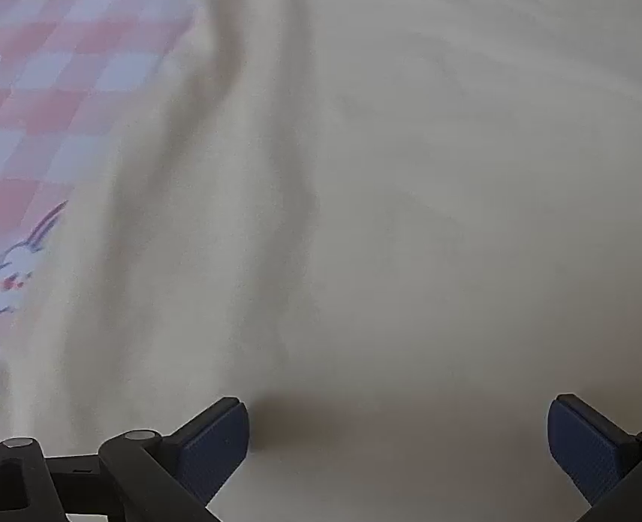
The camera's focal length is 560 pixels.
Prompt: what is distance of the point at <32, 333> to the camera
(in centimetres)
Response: About 18.9 cm

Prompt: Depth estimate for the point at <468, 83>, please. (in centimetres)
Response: About 24.2 cm

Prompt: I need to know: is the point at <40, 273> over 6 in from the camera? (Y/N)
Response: Y

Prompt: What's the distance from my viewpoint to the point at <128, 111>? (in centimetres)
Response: About 23.6 cm

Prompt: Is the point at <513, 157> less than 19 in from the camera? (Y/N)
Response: Y

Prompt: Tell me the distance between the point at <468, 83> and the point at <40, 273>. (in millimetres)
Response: About 200 mm

